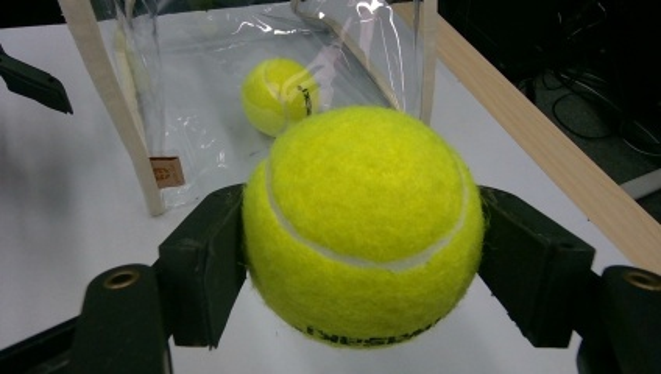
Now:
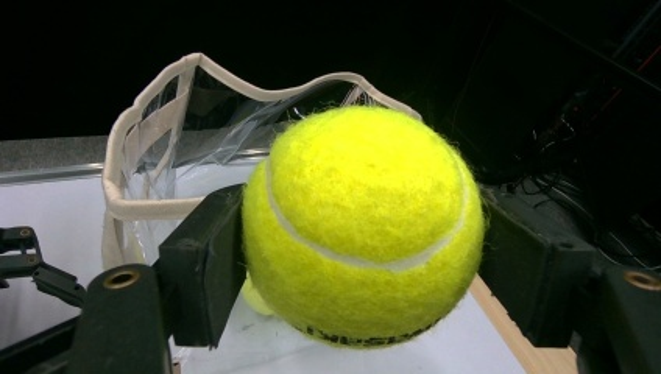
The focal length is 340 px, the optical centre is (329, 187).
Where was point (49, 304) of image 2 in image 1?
[37, 136]
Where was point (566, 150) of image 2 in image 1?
[594, 37]
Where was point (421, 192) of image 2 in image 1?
moved
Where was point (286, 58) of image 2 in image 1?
out of view
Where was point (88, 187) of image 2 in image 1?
[62, 33]
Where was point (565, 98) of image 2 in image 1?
out of view
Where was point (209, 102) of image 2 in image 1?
out of view
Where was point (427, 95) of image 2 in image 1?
out of view
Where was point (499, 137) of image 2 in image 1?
[519, 26]
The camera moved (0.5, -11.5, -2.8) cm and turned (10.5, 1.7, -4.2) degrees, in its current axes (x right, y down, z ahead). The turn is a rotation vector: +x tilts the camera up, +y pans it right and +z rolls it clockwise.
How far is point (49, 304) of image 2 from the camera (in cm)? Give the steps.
In image 1: (37, 136)
Lens distortion: small
Without the rotation = (37, 136) rotated by (-10.5, -1.7, 4.2) degrees = (26, 176)
Parallax in y = 176 - 304 = -128 px
Pixels from centre = 176 - 187 = -11 px
Depth = (focal length × move down - pixels from centre × move ahead) / parallax = (340 × (-11.5) - (-11) × (-2.8)) / (-128) = (-3910 - 30.8) / (-128) = -3940.8 / (-128) = 30.8 cm
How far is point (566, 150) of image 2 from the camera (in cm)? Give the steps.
In image 1: (594, 37)
Lens distortion: small
Without the rotation = (594, 37) rotated by (-10.5, -1.7, 4.2) degrees = (572, 126)
Parallax in y = 126 - 150 = -24 px
Pixels from centre = 126 - 187 = -61 px
Depth = (focal length × move down - pixels from centre × move ahead) / parallax = (340 × (-11.5) - (-61) × (-2.8)) / (-24) = (-3910 - 170.8) / (-24) = -4080.8 / (-24) = 170.0 cm
